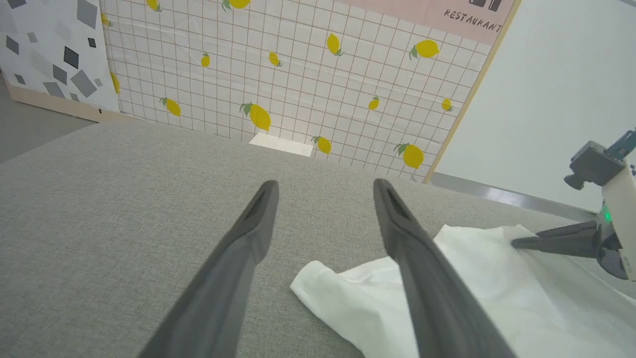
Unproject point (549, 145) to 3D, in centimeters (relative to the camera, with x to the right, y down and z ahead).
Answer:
(99.2, -10.1, 99.3)

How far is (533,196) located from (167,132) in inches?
58.41

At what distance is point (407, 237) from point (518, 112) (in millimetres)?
1190

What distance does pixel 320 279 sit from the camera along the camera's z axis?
7.74 inches

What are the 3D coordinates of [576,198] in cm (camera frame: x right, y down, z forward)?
(124.0, 13.6, 109.7)

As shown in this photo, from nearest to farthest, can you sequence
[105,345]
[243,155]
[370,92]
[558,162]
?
[105,345] → [243,155] → [370,92] → [558,162]

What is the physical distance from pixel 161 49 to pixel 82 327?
3.043 feet

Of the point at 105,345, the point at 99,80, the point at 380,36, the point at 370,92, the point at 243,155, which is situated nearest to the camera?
the point at 105,345

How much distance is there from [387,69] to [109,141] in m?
0.74

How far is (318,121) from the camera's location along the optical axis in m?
0.89

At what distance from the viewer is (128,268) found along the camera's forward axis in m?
0.19

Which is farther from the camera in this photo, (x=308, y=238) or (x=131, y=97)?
(x=131, y=97)

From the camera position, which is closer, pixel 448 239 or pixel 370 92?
pixel 448 239

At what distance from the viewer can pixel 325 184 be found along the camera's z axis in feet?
1.16

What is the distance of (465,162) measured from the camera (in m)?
1.08

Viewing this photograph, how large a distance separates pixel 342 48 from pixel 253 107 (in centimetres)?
37.0

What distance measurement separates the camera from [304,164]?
39.3 cm

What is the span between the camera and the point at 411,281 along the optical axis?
0.07 m

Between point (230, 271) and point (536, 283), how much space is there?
317 mm

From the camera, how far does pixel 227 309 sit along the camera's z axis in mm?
59

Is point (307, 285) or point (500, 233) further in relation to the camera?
point (500, 233)

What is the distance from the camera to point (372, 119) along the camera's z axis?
0.86 meters

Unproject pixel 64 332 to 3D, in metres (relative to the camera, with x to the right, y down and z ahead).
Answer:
(-0.165, 0.108, 0.148)
